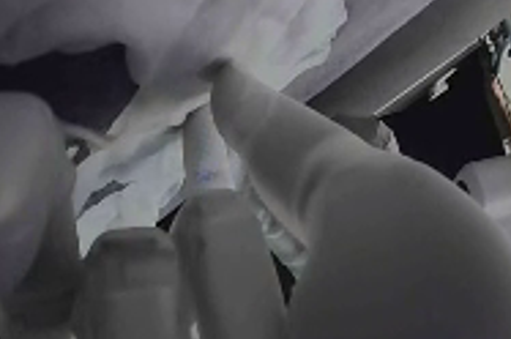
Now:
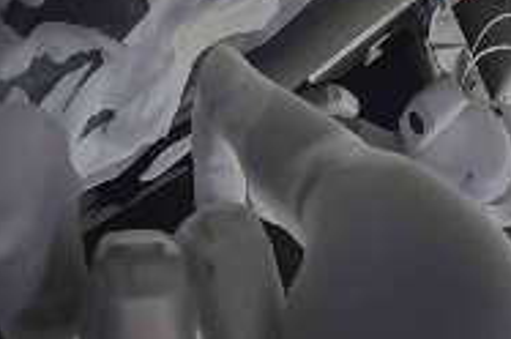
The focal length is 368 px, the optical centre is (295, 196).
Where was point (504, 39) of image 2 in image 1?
out of view
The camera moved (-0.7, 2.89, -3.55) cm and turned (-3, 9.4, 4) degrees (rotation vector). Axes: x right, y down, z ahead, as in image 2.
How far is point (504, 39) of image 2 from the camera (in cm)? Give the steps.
Match in image 1: out of view, so can't triangulate
Depth by eye ≈ 110.0 cm
